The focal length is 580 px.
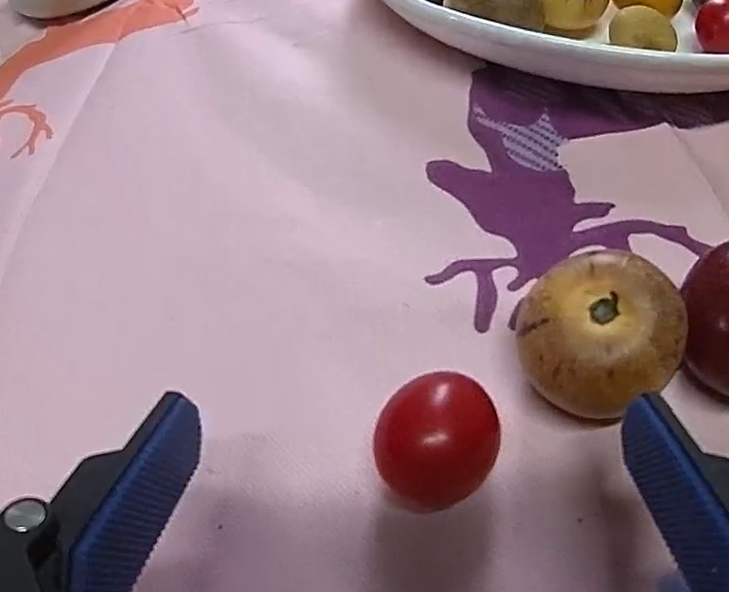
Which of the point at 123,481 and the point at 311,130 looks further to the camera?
the point at 311,130

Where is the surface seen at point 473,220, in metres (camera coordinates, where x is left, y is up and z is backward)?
(-0.034, 0.023, -0.179)

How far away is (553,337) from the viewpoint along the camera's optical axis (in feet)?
0.408

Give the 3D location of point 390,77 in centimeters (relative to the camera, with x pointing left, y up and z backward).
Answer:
(-1.0, 9.0, -22.8)

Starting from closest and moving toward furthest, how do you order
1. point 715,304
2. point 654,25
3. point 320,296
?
point 715,304 < point 320,296 < point 654,25

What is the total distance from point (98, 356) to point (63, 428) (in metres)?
0.025

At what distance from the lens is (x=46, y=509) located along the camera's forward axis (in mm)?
75

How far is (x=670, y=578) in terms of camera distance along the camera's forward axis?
10.9 centimetres

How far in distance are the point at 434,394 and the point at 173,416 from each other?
0.175 feet

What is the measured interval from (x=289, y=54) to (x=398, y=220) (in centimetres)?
11.7

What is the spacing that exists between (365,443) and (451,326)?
0.131 feet

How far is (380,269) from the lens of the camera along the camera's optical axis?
171mm

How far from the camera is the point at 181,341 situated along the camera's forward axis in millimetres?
162

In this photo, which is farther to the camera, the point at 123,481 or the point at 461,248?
the point at 461,248

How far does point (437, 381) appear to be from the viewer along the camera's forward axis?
125 mm

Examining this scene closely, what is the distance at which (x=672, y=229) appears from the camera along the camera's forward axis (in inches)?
6.55

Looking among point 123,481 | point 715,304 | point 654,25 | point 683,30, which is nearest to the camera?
point 123,481

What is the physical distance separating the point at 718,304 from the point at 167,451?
0.124 m

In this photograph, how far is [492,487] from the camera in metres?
0.130

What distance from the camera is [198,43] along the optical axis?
0.264m

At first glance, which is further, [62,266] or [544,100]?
[544,100]

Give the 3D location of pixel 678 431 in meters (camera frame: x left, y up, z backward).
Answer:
(-0.055, -0.025, -0.091)

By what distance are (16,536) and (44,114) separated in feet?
0.778
